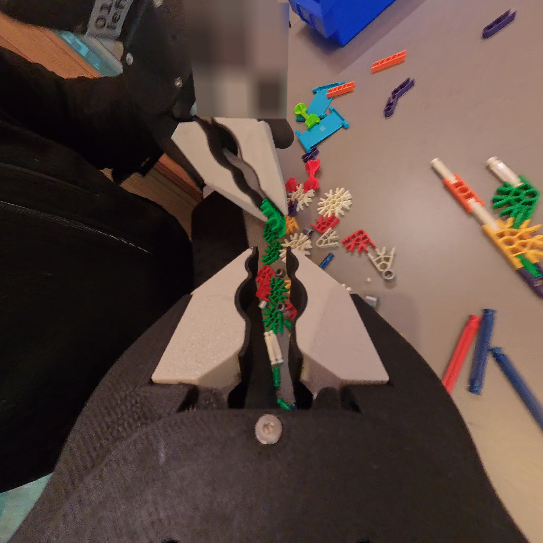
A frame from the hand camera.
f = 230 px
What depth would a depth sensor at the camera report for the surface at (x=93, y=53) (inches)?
56.0 in
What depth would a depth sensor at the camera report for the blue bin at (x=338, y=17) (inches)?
12.8 in
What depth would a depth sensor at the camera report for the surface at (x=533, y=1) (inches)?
8.4 in
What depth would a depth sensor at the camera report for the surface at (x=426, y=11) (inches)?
11.2 in
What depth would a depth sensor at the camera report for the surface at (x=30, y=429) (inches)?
6.7 in
